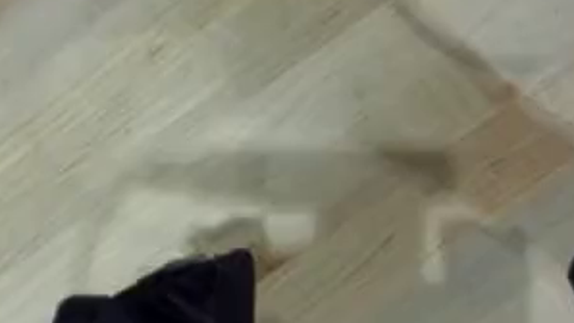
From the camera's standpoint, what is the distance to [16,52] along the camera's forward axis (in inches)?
16.43

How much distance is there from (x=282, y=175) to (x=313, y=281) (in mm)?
64

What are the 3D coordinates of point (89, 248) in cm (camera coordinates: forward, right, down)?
(40.4, -11.6, 5.1)

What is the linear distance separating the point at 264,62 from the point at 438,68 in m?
0.101

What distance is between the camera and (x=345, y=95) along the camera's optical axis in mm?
416

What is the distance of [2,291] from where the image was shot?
40.1cm

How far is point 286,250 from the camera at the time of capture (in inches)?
15.95

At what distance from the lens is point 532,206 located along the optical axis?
1.344 feet

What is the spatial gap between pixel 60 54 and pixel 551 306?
12.66 inches

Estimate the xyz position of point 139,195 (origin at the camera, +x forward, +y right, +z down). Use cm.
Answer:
(40.8, -8.7, 2.0)

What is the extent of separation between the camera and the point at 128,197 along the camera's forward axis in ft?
1.338

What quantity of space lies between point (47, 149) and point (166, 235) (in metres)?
0.088

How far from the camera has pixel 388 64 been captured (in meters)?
0.419

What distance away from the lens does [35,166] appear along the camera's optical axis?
40.9 cm

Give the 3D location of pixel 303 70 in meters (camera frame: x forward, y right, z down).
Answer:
(0.418, 0.009, -0.053)

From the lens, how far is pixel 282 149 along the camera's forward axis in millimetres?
412

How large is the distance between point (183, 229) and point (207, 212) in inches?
0.67

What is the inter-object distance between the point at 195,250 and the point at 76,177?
83 millimetres
